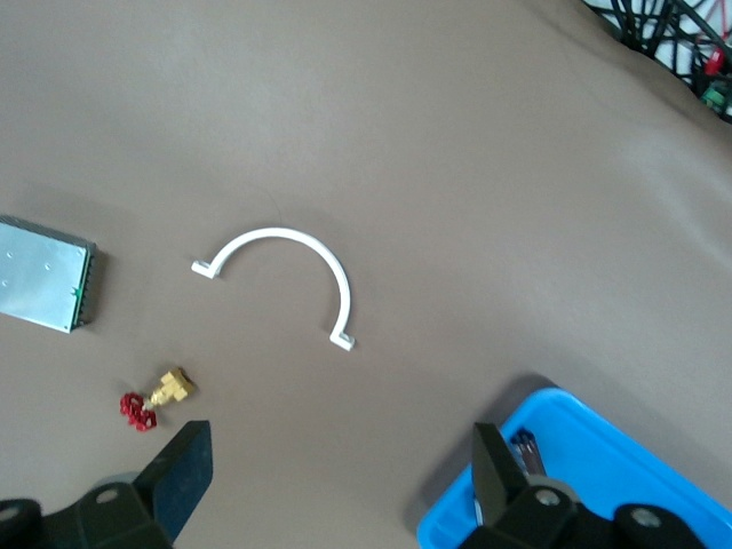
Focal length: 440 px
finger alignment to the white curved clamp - left: 16.6 cm, up: 4.5 cm
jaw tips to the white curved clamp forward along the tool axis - 32.8 cm
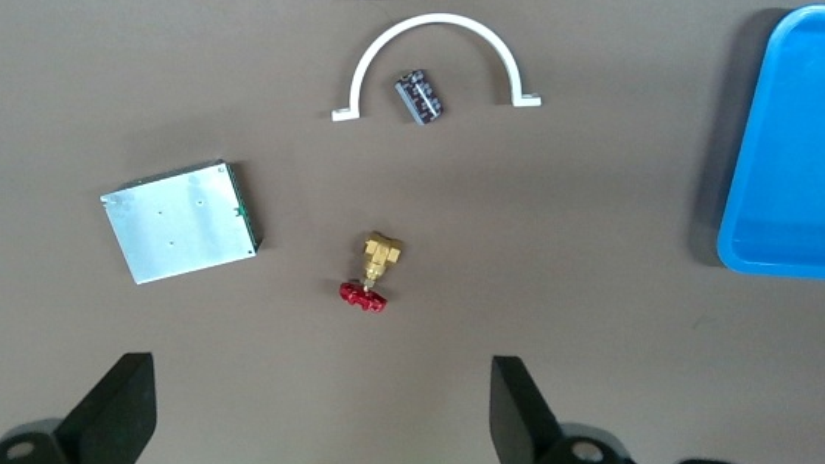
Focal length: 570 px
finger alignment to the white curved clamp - right: 7.9 cm, up: 17.0 cm
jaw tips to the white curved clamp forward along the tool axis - 37.4 cm
